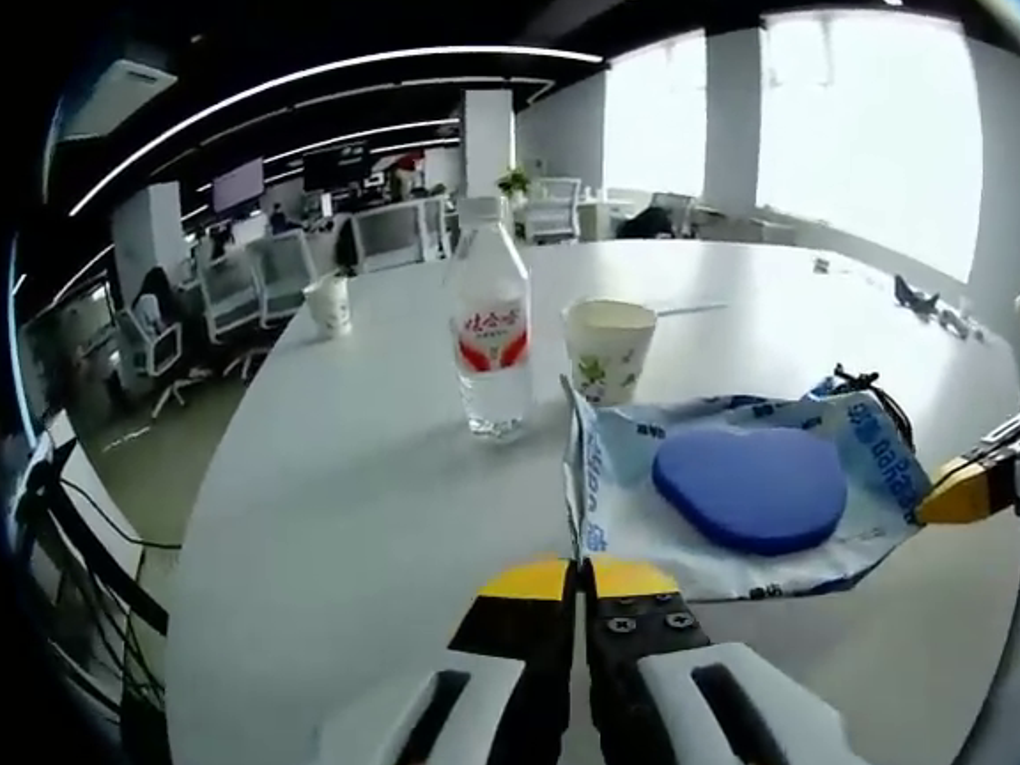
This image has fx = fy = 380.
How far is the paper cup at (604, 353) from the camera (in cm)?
29.0
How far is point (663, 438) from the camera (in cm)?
18.5
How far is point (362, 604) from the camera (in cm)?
16.2
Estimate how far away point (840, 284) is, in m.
0.854
